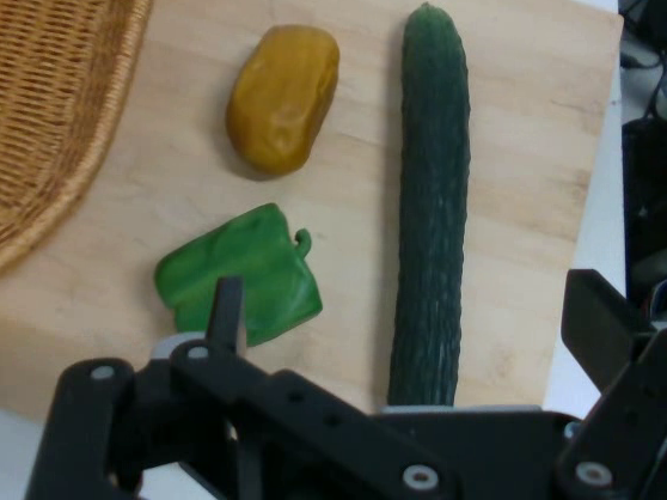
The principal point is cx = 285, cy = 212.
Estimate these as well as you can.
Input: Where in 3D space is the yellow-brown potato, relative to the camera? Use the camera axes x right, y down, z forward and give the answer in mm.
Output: (1, -69, 396)
